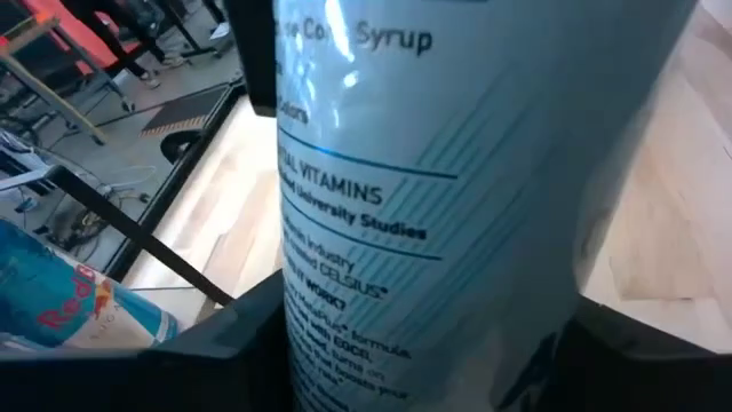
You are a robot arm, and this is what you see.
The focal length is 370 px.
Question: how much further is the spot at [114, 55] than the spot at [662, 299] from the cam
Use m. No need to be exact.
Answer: 3.9 meters.

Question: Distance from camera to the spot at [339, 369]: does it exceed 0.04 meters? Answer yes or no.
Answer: yes

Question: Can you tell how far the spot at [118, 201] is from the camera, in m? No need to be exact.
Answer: Maybe 2.6 meters.

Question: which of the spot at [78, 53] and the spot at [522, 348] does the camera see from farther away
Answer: The spot at [78, 53] sits farther back.

